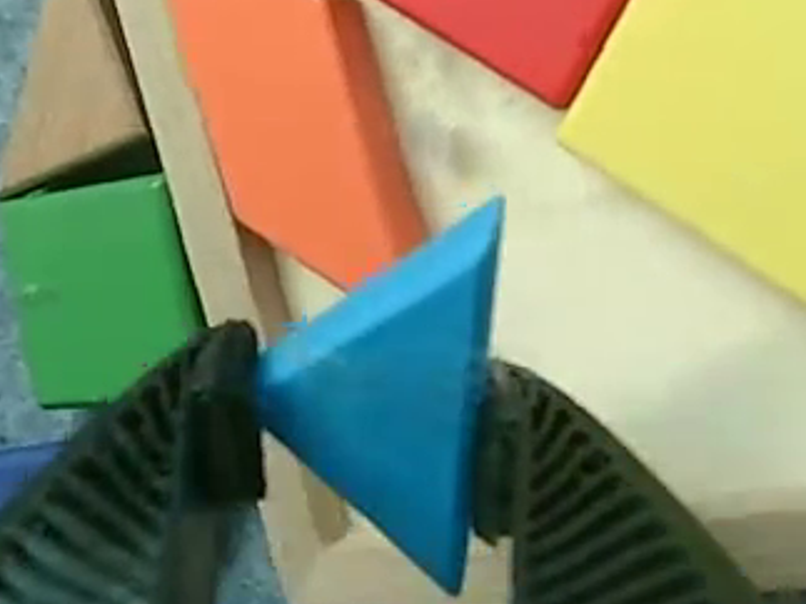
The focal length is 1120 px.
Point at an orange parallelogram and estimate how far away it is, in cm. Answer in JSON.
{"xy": [290, 103], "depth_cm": 14.9}
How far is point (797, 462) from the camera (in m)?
0.13
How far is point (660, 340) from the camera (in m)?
0.14
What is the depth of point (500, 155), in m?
0.14
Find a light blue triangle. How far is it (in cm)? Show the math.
Location: (383, 395)
Endpoints: (257, 372), (482, 400)
Span in the image = sqrt((482 - 257)^2 + (400 - 372)^2) = 227 px
Physical span: about 2.4 cm
Depth = focal length * physical span / span in the image = 1120 * 2.4 / 227 = 11.8 cm
